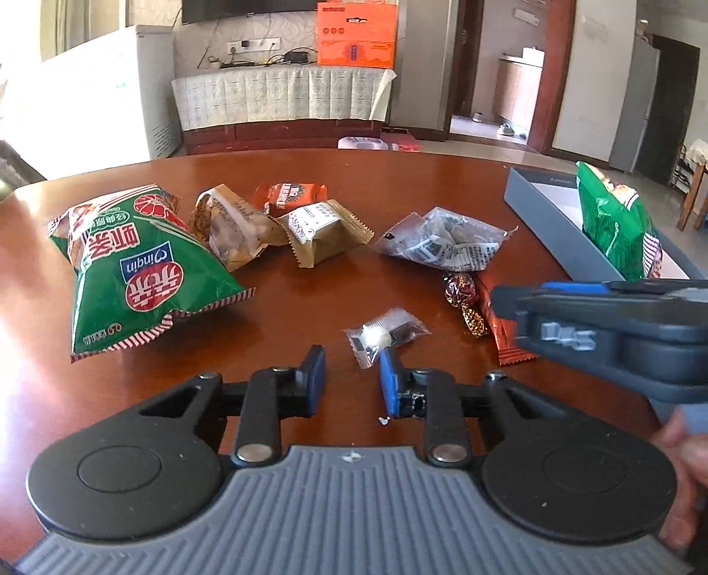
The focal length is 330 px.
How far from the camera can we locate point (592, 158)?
2312mm

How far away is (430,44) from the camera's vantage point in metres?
1.730

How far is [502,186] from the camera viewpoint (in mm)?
391

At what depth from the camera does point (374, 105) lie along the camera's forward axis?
164.2 cm

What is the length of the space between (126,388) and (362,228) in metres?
0.194

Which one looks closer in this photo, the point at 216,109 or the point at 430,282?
the point at 430,282

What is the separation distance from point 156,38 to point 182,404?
6.886 ft

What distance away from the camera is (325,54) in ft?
4.849

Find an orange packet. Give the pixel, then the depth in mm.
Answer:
(290, 196), 280 mm

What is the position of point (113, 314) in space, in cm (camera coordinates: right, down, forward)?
(-12.6, 2.1, 14.0)

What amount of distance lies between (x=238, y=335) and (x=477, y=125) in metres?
3.374

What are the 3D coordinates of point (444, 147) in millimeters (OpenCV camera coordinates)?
(626, -864, 2058)

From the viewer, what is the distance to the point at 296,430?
135mm

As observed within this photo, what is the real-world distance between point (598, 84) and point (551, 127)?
2.265 ft

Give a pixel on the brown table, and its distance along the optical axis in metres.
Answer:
(354, 176), 0.378 metres

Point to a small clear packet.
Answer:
(385, 335)

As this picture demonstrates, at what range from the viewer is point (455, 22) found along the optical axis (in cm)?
161.3

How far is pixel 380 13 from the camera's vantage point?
1282 millimetres

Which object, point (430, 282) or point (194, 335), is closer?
point (194, 335)

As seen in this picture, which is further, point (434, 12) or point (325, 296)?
point (434, 12)
